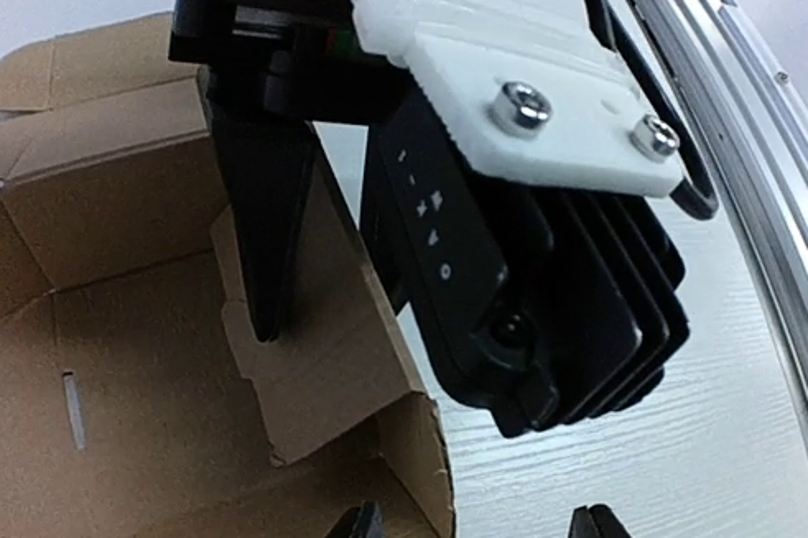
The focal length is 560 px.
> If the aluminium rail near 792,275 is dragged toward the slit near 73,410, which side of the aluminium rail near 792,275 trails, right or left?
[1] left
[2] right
[2] right
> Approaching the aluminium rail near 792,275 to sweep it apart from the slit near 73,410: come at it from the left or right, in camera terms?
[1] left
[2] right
[1] left
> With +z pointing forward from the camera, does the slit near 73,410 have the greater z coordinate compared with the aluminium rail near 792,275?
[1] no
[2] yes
[1] no
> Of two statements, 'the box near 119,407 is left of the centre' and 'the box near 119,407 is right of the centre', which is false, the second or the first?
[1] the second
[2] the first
[1] the second
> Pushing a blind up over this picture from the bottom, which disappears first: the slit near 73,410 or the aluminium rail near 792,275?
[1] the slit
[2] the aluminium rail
[1] the slit
